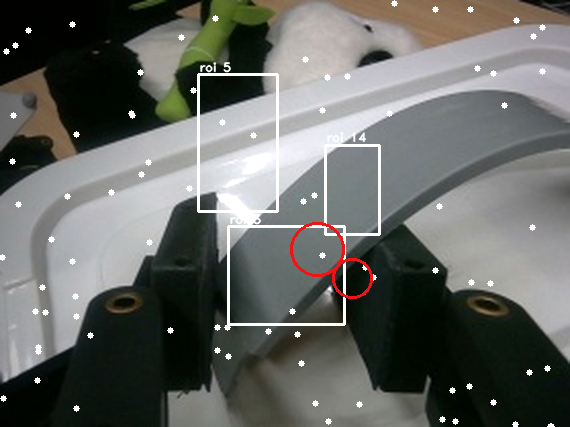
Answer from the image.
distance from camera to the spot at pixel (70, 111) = 208 mm
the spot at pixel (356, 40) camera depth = 243 mm
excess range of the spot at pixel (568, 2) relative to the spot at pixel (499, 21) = 1323 mm
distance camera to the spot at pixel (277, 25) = 268 mm
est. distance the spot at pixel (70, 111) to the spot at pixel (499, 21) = 424 mm
